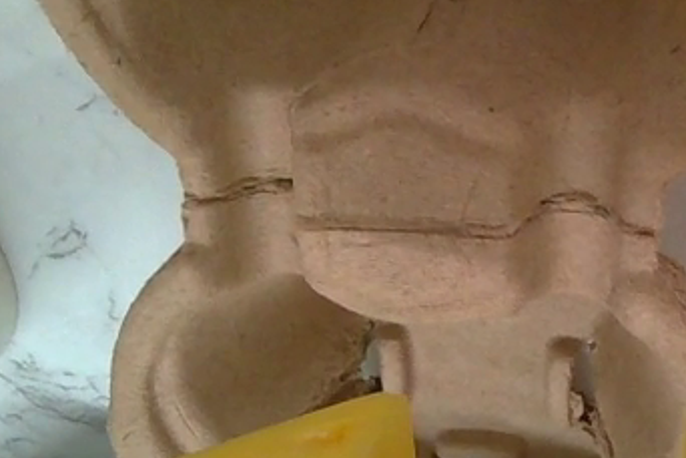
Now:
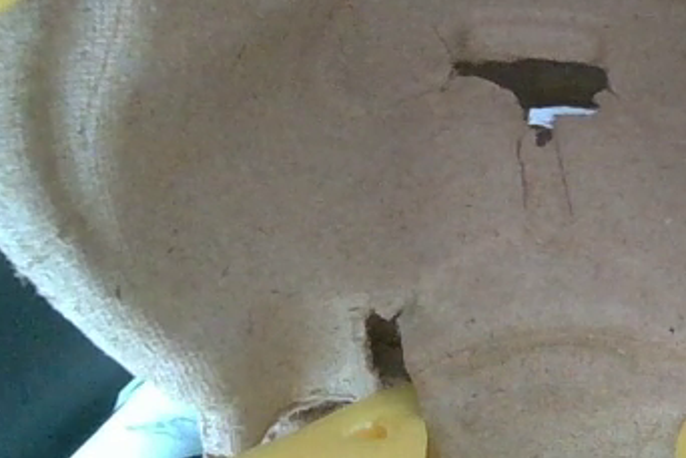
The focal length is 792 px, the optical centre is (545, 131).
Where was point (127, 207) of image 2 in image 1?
moved
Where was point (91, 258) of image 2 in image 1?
moved
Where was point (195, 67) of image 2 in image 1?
moved
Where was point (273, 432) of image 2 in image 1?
moved
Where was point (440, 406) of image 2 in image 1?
moved
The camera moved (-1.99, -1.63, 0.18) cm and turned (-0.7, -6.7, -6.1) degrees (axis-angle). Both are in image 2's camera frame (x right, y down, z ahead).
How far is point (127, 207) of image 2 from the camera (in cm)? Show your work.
Match in image 1: it moved, so can't triangulate
Depth ≈ 6.4 cm
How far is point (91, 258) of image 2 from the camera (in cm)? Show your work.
Match in image 1: it moved, so can't triangulate
Depth ≈ 6.2 cm
